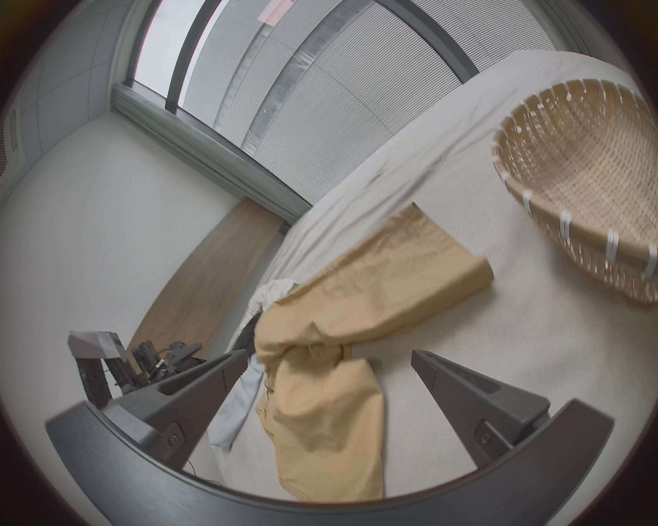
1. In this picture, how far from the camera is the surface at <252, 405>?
Around 344 mm.
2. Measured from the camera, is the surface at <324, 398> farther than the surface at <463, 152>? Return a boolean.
False
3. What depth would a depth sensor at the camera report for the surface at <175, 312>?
Around 754 mm.
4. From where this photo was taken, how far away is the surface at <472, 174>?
Around 218 mm.
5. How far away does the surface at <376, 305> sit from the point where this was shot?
Around 188 mm.
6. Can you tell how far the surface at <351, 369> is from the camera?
Around 176 mm.
